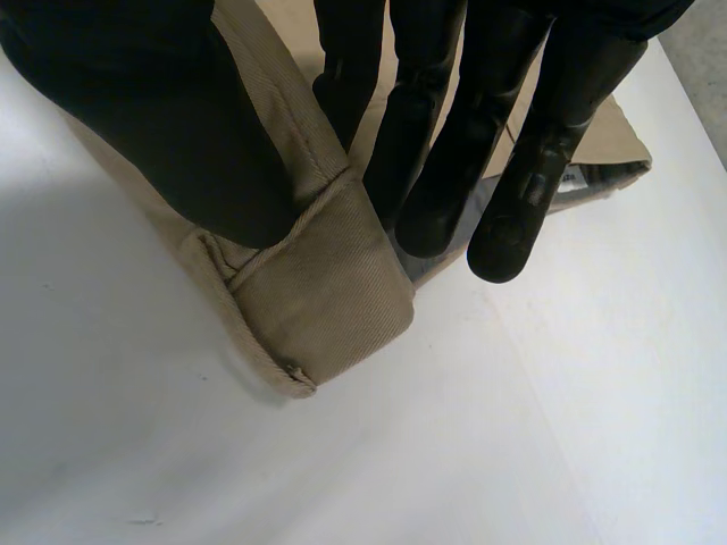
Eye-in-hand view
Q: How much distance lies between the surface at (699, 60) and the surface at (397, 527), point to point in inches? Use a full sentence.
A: distance from the surface at (699, 60) to the surface at (397, 527) is roughly 26.5 inches
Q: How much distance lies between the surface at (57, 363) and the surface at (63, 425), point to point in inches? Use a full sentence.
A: distance from the surface at (57, 363) to the surface at (63, 425) is roughly 0.6 inches
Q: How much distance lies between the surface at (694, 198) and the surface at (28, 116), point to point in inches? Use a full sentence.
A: distance from the surface at (694, 198) to the surface at (28, 116) is roughly 21.3 inches
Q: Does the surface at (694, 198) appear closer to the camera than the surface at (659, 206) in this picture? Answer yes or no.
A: no
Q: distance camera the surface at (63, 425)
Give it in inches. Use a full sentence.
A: The surface at (63, 425) has a depth from the camera of 4.6 inches.
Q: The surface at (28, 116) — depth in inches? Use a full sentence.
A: The estimated depth of the surface at (28, 116) from the camera is 5.1 inches.
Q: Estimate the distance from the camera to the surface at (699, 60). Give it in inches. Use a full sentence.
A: From the look of it, the surface at (699, 60) is 21.9 inches from the camera.
